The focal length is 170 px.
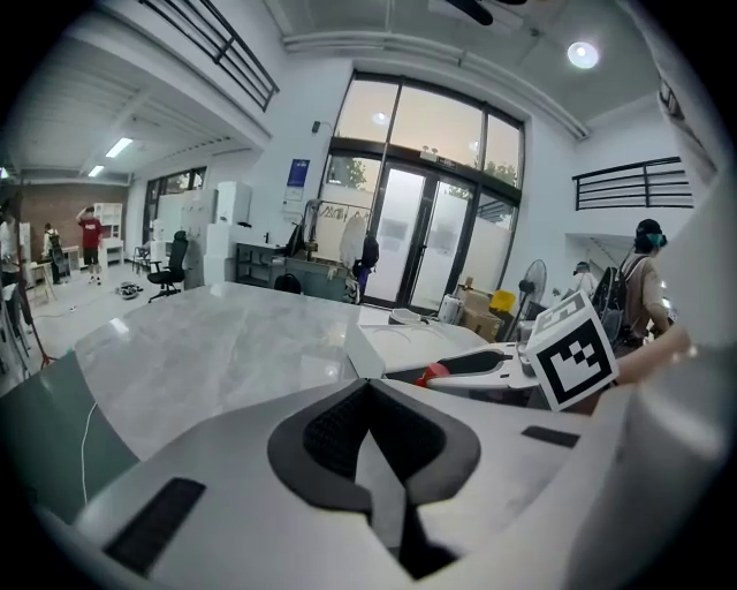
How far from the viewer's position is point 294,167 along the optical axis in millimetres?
2213

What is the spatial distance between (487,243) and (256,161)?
423.9 cm

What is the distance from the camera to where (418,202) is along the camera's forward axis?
258.8cm

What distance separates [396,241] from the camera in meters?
2.778

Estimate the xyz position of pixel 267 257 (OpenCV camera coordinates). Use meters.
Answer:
(-1.511, -0.568, 2.425)

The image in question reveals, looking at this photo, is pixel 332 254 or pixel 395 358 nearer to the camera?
pixel 395 358

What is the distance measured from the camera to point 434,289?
9.721 ft

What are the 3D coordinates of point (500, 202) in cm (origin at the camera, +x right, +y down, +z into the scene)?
(243.0, -168.4, 249.1)

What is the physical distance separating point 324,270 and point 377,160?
6.647 ft

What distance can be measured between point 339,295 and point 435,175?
8.206 ft

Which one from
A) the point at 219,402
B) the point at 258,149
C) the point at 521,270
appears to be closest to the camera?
the point at 219,402

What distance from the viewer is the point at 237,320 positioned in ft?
1.294

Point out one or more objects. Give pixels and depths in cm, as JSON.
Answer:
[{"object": "red cap", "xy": [433, 373], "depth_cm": 20.1}]

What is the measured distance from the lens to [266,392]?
0.229 m

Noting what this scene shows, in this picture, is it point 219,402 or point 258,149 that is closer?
point 219,402

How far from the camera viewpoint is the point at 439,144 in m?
2.286

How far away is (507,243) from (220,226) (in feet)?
15.860

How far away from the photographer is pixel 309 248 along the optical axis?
2.497 m
